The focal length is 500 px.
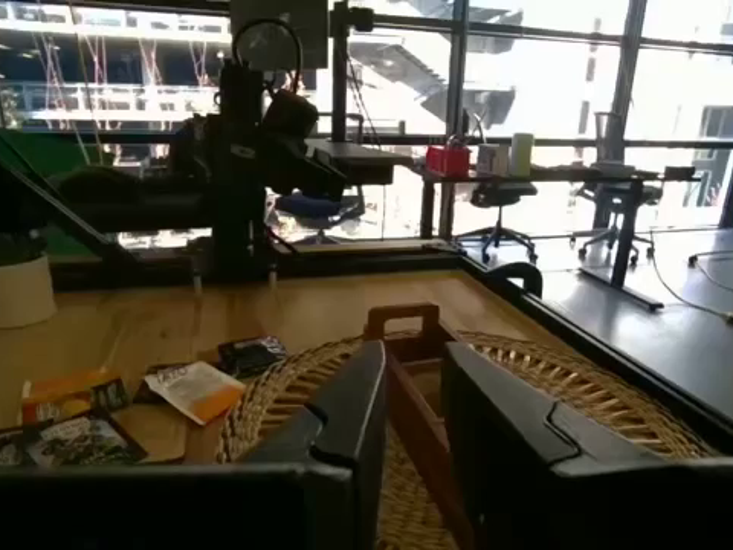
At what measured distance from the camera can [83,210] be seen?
3.005 feet

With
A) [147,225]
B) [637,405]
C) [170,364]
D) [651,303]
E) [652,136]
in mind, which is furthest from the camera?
[652,136]

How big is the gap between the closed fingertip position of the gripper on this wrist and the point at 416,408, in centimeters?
24.8

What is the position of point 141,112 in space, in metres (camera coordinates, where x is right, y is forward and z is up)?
(-1.404, 3.105, 1.013)

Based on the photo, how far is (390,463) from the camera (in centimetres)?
35.8

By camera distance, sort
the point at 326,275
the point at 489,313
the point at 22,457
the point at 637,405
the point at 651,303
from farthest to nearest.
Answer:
the point at 651,303 → the point at 326,275 → the point at 489,313 → the point at 637,405 → the point at 22,457

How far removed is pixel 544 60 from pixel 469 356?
13.412 ft

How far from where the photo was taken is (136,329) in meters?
0.576

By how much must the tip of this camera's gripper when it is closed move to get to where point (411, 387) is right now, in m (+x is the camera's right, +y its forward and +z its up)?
(0.021, 0.255, -0.063)

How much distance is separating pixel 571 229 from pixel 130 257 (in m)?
3.760

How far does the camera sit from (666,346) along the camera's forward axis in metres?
2.510

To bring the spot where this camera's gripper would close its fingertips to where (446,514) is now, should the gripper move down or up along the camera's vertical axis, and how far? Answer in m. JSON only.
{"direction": "down", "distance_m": 0.130}

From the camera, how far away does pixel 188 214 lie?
0.961 metres

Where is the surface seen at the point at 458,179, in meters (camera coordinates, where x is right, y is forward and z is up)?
(0.468, 2.514, 0.483)

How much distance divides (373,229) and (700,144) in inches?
116.51

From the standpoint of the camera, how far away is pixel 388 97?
346.7cm

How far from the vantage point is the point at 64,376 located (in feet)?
1.545

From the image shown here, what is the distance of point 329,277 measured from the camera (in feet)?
2.546

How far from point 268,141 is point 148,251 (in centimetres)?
34.5

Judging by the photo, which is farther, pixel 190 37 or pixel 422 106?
pixel 422 106

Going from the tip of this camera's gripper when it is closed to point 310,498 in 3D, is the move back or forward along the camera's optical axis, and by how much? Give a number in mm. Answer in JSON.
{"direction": "back", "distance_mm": 72}

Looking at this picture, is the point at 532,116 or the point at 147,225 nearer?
the point at 147,225

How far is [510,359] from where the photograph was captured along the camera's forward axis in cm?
51.5

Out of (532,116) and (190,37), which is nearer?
(190,37)

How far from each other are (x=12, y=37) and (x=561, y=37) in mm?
3571

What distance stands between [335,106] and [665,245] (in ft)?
12.203

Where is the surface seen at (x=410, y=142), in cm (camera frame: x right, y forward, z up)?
(31.4, 358.2, 95.2)
